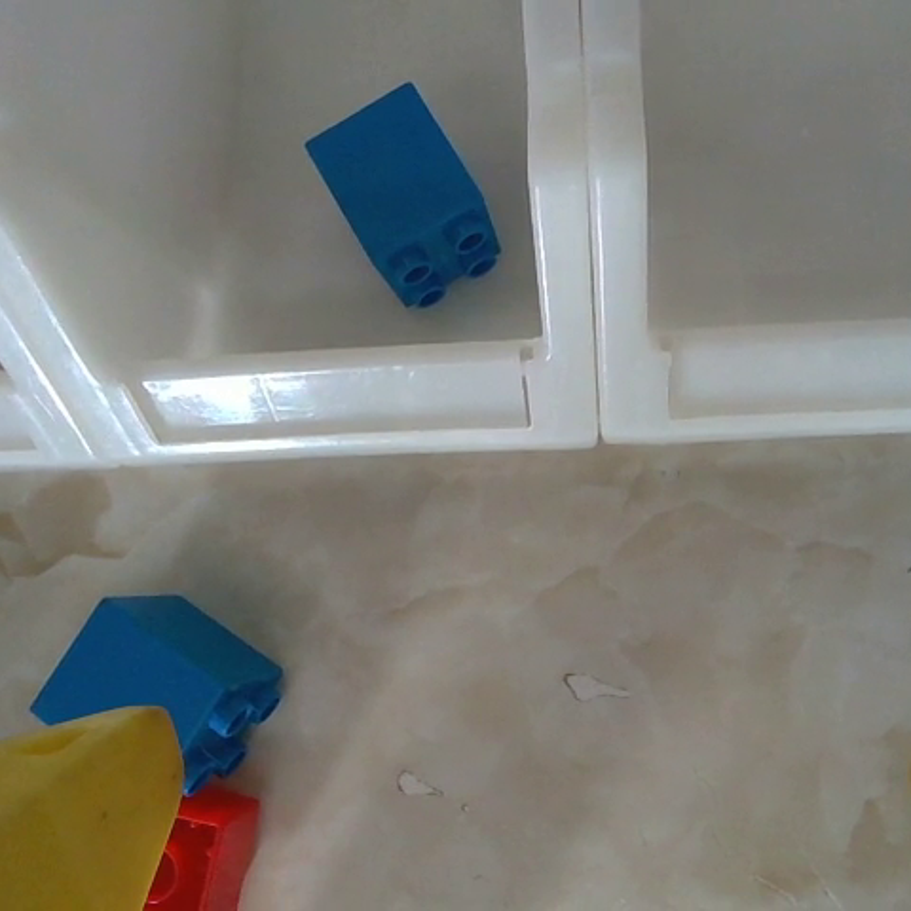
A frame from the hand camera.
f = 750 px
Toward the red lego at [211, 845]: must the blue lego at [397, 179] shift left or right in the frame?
left
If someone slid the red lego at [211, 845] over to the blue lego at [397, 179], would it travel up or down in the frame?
up
